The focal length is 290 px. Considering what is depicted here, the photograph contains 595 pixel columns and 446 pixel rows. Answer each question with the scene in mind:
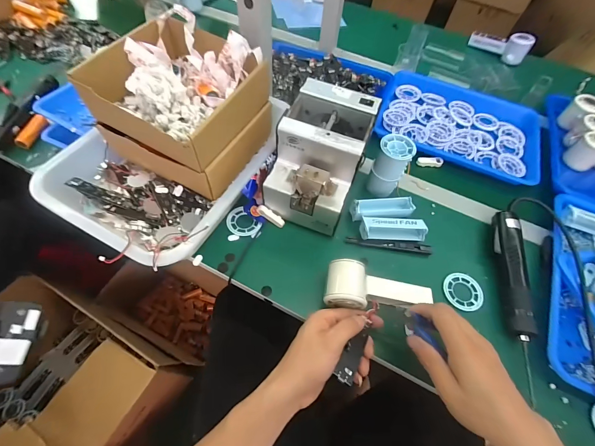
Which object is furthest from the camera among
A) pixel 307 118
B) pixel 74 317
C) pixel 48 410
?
pixel 74 317

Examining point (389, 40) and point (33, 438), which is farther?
point (389, 40)

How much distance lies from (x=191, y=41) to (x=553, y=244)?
65.1cm

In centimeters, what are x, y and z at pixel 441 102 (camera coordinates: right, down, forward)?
(34.4, -28.8, 68.7)

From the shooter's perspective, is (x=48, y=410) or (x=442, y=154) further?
(x=48, y=410)

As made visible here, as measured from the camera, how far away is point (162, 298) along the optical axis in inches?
43.25

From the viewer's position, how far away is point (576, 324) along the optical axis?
413mm

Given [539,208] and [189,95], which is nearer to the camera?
[189,95]

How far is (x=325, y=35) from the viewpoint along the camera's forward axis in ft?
2.423

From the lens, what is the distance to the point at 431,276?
0.456 m

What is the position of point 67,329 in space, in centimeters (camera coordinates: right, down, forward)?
(-81.7, 38.0, 102.2)

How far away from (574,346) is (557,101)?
0.606 meters

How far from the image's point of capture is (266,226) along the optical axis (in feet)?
1.581

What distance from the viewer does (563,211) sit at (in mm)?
515

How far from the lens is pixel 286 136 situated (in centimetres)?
40.6

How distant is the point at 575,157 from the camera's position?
61.1 cm

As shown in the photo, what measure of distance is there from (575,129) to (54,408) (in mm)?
1335

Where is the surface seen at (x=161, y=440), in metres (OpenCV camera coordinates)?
(-0.386, 0.615, 0.814)

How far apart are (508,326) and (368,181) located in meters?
0.306

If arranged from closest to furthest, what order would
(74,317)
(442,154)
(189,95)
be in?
(189,95), (442,154), (74,317)

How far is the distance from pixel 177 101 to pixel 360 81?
1.531 feet

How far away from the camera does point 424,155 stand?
59.3 cm

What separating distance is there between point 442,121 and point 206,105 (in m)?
0.502
